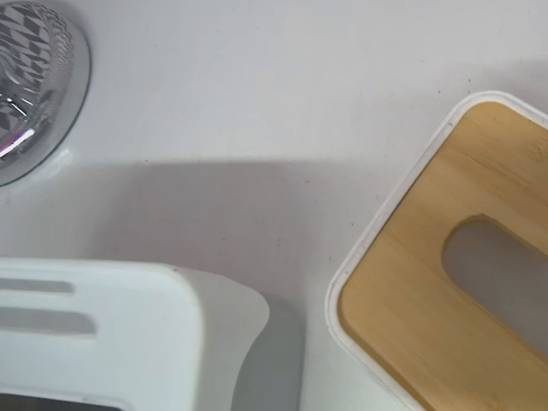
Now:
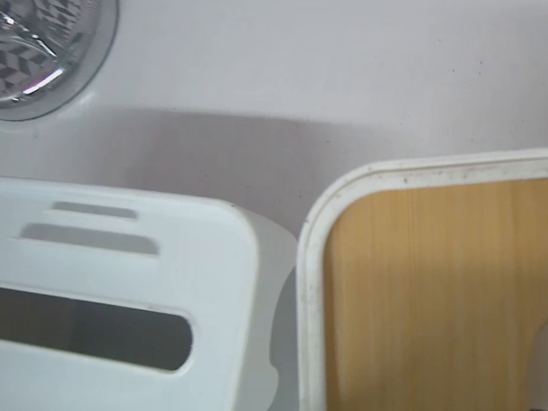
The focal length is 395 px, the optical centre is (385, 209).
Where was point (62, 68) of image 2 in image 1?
[33, 128]
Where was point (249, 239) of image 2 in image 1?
[192, 308]
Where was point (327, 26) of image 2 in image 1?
[303, 59]
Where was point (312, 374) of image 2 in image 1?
moved
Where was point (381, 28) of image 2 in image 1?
[360, 55]
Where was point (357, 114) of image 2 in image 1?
[338, 149]
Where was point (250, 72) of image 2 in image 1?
[224, 115]
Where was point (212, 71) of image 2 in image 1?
[185, 118]
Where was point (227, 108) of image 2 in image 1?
[201, 155]
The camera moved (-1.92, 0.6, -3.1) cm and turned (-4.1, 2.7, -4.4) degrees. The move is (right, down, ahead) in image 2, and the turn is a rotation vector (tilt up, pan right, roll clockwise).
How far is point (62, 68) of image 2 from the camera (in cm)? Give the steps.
Match in image 1: (33, 128)
Lens distortion: small, but non-square pixels can throw off triangulation
Estimated depth ≈ 31.2 cm
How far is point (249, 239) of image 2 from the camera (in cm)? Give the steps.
Match in image 1: (192, 308)
Lens distortion: small, but non-square pixels can throw off triangulation
Estimated depth ≈ 17.7 cm
